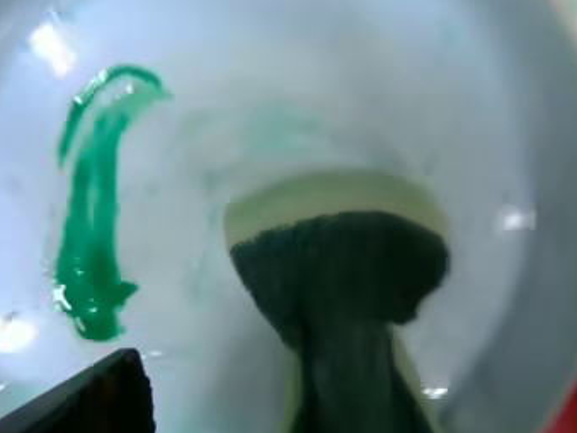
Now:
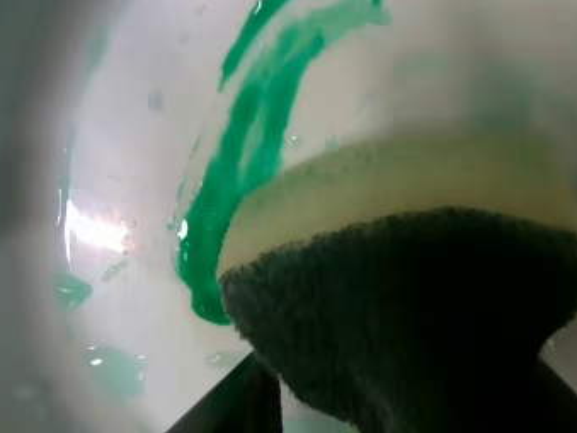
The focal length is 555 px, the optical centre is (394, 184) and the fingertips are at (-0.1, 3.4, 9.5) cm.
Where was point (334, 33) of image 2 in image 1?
[133, 112]
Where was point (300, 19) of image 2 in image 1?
[107, 107]
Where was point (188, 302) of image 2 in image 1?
[72, 329]
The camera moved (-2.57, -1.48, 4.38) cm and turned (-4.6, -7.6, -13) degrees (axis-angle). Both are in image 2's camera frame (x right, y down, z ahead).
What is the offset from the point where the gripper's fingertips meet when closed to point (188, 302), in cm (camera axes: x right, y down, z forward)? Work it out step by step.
In image 1: (72, 329)
Lens distortion: small
Corrected for the turn = (72, 329) rotated by (4.6, 7.6, 13) degrees = (149, 213)
Parallax in y = 213 - 302 = -89 px
Pixels from centre = 213 - 184 = 29 px
Depth = (focal length × move down - pixels from centre × move ahead) / parallax = (555 × (-1.48) - 29 × 4.38) / (-89) = (-821.4 - 127.02) / (-89) = -948.42 / (-89) = 10.7 cm
Right of the camera = (x - centre x) × depth / focal length = (188 - 394) × 10.7 / 555 = -4.0 cm
Down from the camera = (y - centre y) × depth / focal length = (302 - 184) × 10.7 / 555 = 2.3 cm
Offset = (right, down, depth) - fingertips = (-4.0, 2.3, 10.7) - (-0.1, 3.4, 9.5) = (-3.9, -1.1, 1.2) cm
Between the fingers? no
